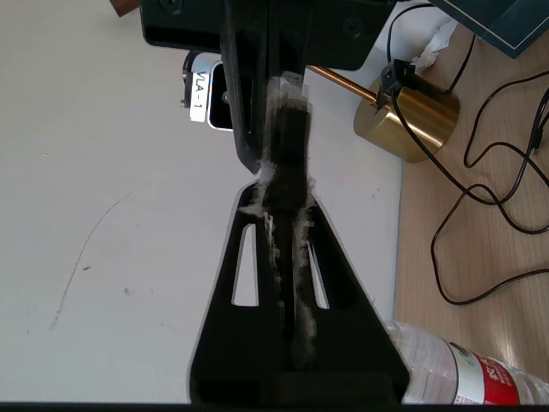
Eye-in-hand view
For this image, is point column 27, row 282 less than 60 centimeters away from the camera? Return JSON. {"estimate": true}
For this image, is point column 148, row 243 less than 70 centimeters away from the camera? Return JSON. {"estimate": true}
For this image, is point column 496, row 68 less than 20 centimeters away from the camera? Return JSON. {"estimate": false}
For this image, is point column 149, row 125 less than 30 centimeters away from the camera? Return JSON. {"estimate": false}
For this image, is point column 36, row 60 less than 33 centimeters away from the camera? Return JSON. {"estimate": false}
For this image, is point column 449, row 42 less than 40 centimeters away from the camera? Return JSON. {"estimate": false}
